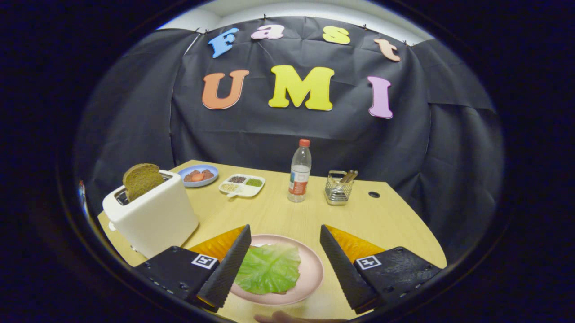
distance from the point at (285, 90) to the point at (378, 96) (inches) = 21.2
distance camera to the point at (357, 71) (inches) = 23.8
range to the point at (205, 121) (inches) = 29.9
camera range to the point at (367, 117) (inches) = 27.5
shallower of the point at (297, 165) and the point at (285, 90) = point at (297, 165)
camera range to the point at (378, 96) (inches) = 25.1
